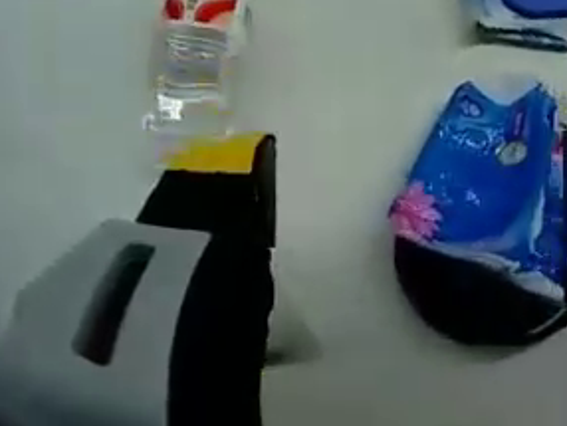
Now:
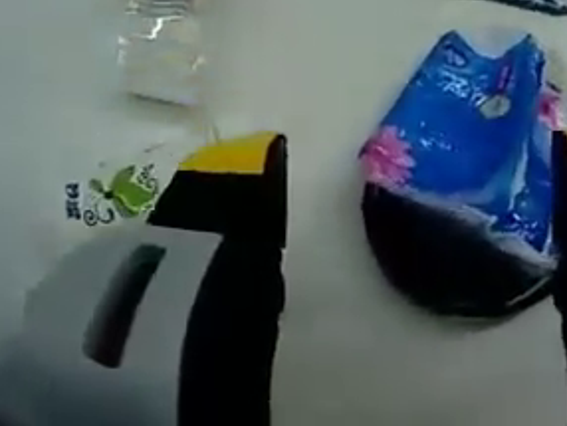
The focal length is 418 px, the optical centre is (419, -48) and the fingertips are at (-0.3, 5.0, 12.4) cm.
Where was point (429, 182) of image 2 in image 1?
[454, 234]
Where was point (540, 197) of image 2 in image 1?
[556, 231]
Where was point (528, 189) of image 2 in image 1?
[545, 228]
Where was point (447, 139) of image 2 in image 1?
[468, 190]
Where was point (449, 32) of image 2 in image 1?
[463, 83]
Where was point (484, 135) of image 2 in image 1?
[503, 183]
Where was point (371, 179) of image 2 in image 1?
[401, 234]
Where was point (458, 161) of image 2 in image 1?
[481, 211]
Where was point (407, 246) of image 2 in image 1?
[438, 295]
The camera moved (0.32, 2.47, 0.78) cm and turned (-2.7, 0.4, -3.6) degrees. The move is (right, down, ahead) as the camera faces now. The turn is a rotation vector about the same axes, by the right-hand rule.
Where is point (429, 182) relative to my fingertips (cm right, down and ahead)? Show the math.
In image 1: (454, 234)
Lens distortion: too large to triangulate
Estimated depth ≈ 15.6 cm
Right of the camera ≈ 0.4 cm
Down from the camera ≈ 9.6 cm
Offset = (right, down, depth) - fingertips = (0.4, 9.6, 15.6) - (-0.3, 5.0, 12.4) = (0.7, 4.6, 3.2) cm
Would closing now pinch that exact spot? no
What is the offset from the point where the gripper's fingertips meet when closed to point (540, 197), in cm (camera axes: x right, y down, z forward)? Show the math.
In image 1: (556, 231)
Lens distortion: too large to triangulate
Estimated depth ≈ 16.5 cm
Right of the camera ≈ 5.6 cm
Down from the camera ≈ 11.4 cm
Offset = (right, down, depth) - fingertips = (5.6, 11.4, 16.5) - (-0.3, 5.0, 12.4) = (5.9, 6.4, 4.1) cm
Would closing now pinch that exact spot? no
